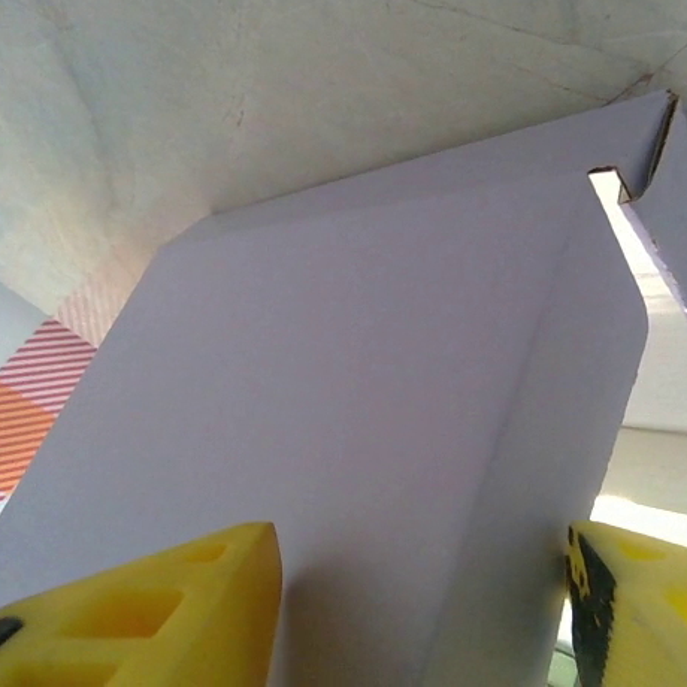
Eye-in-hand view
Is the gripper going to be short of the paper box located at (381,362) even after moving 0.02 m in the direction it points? yes
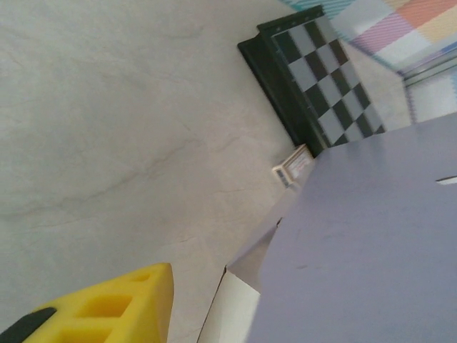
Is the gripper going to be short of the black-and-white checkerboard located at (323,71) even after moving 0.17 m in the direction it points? yes
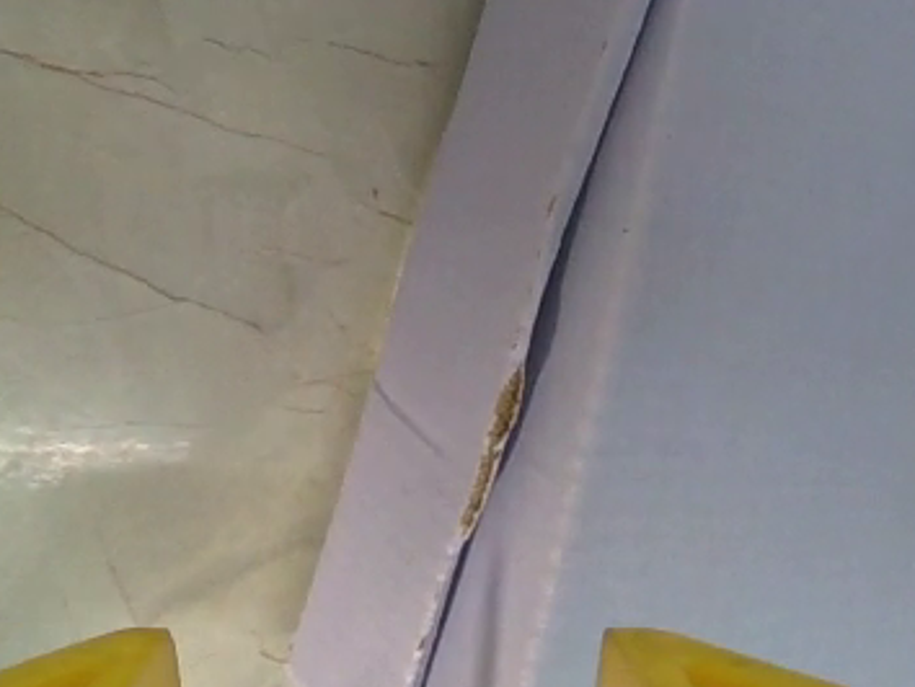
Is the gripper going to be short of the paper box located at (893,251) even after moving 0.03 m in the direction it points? yes
